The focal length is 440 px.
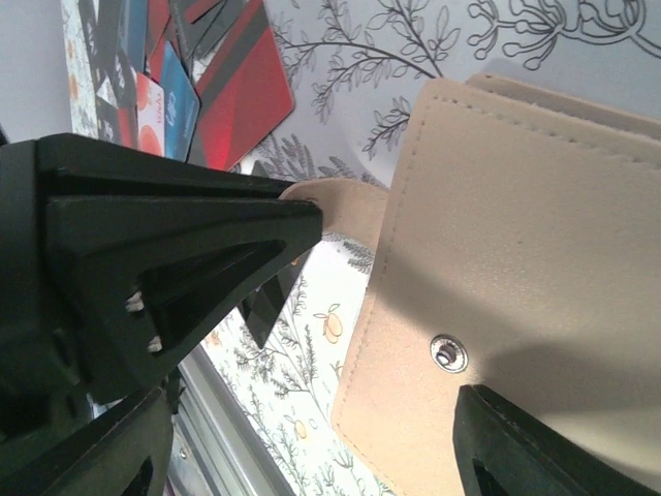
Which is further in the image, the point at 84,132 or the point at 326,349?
the point at 84,132

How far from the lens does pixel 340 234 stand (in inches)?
6.18

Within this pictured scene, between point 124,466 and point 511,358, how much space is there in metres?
0.076

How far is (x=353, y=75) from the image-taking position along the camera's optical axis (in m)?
0.146

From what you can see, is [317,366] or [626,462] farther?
[317,366]

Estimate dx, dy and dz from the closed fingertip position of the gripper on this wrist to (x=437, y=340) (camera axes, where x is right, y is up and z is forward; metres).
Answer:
(0.027, 0.014, 0.008)

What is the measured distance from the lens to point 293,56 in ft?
0.553

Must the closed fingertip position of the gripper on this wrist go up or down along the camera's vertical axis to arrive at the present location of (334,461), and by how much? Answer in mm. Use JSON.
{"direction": "down", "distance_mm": 60}

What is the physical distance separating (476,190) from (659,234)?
0.101 ft

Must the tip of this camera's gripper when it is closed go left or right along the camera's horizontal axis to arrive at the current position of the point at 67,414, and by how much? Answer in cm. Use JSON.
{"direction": "left", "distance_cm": 5.8}

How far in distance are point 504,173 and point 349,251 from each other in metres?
0.082

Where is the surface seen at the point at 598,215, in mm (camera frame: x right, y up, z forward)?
(46, 6, 78)

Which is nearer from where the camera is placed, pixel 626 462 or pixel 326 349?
pixel 626 462

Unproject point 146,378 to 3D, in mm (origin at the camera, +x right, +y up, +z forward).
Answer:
(-55, -39, 128)

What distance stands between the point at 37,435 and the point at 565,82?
13.5 centimetres

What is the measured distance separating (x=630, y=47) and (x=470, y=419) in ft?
0.260

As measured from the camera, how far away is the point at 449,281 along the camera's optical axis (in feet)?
0.322

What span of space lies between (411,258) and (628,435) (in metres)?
0.052

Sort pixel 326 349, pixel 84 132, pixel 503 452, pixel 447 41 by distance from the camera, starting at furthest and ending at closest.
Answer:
pixel 84 132 > pixel 326 349 > pixel 447 41 > pixel 503 452

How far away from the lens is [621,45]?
0.089m

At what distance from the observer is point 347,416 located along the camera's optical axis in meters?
0.129

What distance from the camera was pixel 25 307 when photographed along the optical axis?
0.265ft

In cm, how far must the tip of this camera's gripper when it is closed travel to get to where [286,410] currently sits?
13.7

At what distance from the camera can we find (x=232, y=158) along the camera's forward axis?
0.712ft

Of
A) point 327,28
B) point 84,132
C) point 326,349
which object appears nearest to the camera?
point 327,28

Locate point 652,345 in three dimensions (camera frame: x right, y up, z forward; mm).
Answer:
(54, -16, 76)

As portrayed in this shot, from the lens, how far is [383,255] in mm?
109
